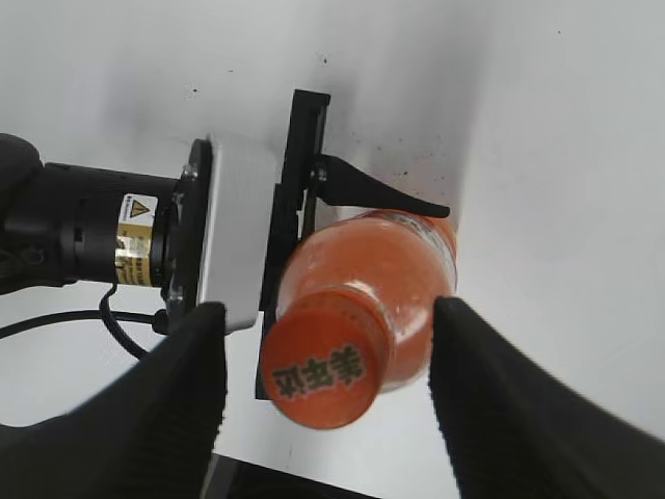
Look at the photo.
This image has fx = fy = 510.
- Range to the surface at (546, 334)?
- Looks like 33.9 centimetres.
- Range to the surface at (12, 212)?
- Looks like 22.5 centimetres.
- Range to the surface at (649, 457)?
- Looks like 6.2 centimetres.
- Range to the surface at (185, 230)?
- Looks like 18.4 centimetres.
